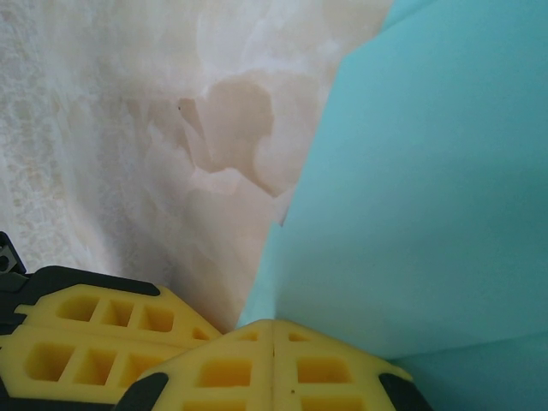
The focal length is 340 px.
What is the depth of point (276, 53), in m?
0.07
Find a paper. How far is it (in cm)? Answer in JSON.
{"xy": [412, 247], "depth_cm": 6.0}
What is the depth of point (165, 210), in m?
0.12
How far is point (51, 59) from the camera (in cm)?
17.1
